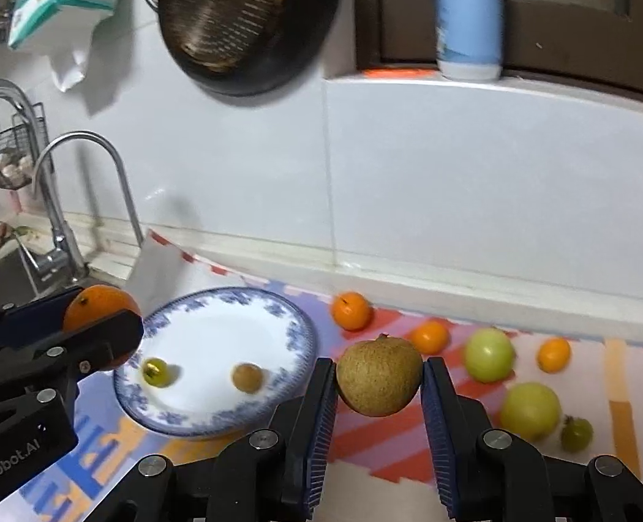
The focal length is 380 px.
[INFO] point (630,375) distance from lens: 27.1 cm
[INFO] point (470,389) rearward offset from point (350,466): 4.8 cm
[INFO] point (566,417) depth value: 23.6 cm
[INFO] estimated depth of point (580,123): 24.7 cm
